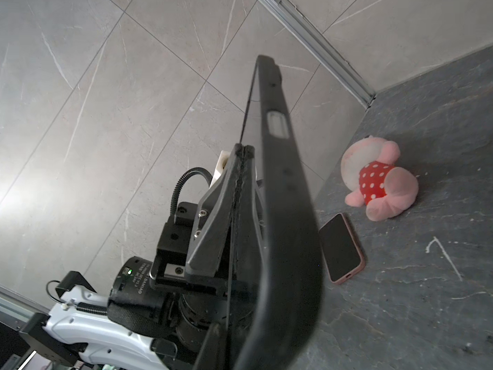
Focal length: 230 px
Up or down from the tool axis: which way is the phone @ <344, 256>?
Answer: down
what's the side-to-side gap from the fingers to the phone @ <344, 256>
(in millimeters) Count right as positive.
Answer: 194
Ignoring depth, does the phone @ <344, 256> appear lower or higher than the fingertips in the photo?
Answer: higher
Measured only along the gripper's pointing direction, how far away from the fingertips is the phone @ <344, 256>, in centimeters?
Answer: 29.1
